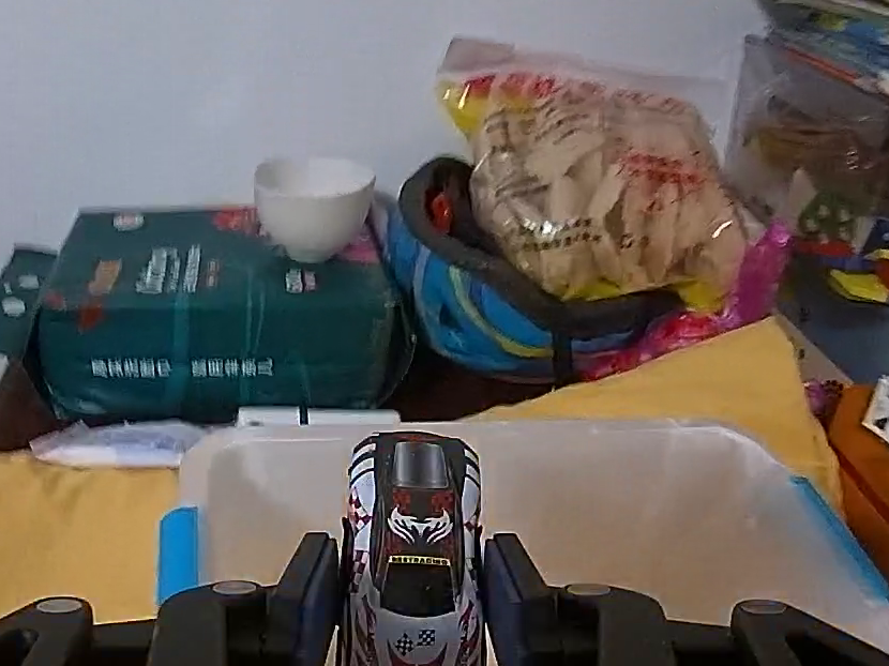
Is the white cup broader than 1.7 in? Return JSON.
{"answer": true}
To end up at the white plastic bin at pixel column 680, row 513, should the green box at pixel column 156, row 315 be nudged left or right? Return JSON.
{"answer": "right"}
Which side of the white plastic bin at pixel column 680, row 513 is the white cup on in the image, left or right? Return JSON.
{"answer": "left"}
